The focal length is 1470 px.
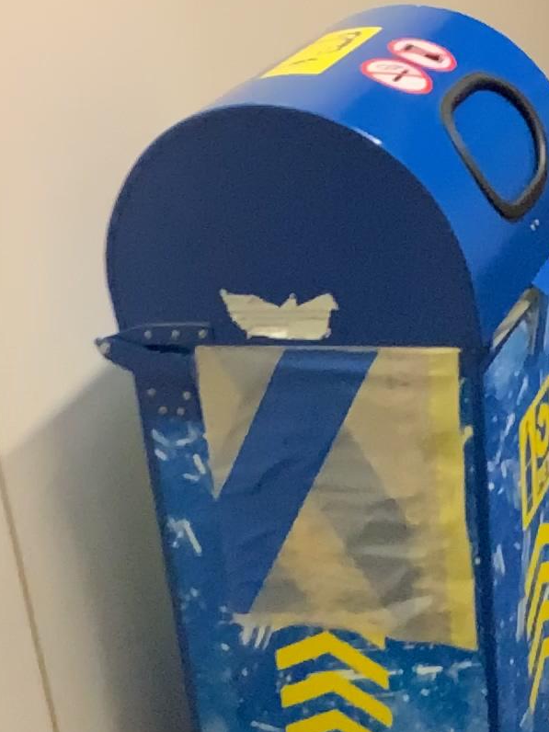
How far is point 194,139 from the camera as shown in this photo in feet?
4.40

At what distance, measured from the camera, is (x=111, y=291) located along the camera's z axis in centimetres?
143

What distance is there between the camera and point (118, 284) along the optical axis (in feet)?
4.67

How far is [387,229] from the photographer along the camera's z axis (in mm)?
1282

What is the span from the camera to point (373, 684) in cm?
151

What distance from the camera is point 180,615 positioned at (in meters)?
1.61

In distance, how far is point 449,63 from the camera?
1.43 m

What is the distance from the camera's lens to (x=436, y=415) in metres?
1.35

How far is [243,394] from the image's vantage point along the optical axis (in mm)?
1427
